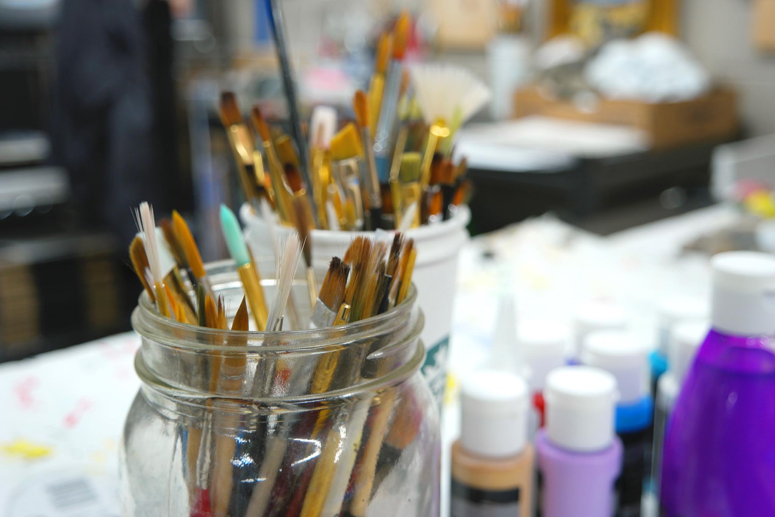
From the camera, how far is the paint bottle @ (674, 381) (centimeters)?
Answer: 41.3 centimeters
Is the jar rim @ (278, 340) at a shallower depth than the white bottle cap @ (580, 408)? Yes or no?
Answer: Yes
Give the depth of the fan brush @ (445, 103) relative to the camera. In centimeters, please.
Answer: 41.0 centimeters
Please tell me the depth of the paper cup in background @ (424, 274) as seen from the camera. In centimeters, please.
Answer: 39.0 centimeters
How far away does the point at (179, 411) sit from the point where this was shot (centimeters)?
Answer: 32.1 centimeters
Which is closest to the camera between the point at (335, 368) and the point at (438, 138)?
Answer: The point at (335, 368)
